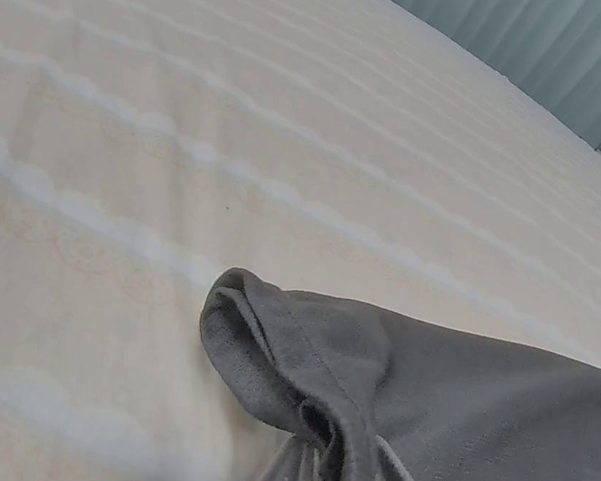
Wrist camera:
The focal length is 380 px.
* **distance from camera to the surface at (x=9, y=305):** 4.7 in.
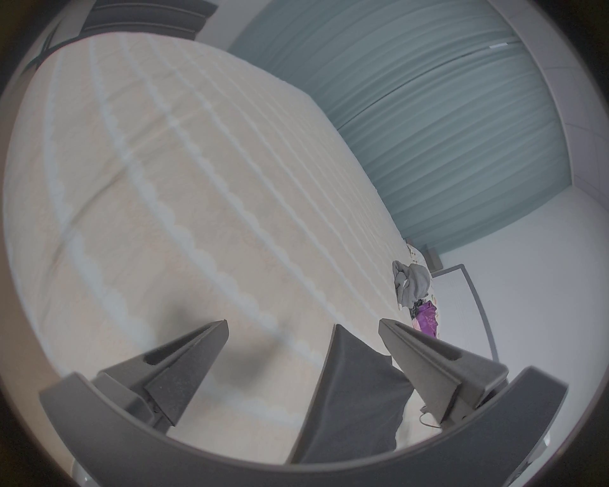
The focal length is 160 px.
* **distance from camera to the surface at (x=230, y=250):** 6.2 in.
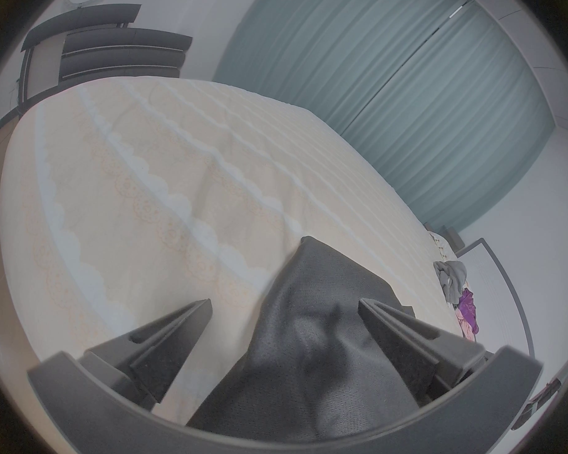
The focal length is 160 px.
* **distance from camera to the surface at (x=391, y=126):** 43.1 in.
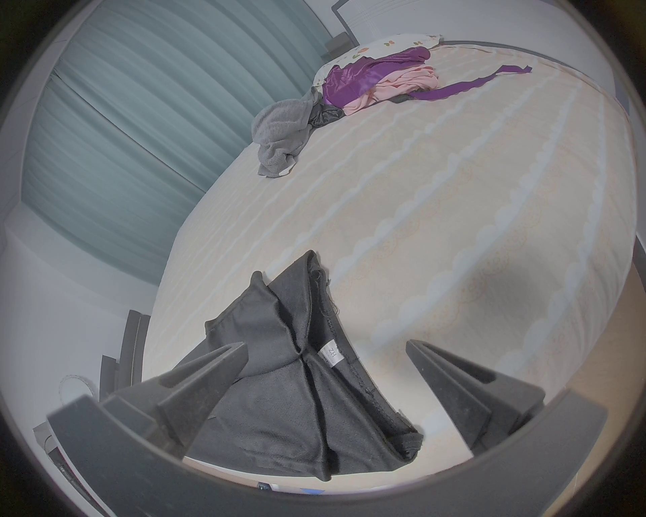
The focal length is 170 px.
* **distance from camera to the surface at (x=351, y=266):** 6.7 in.
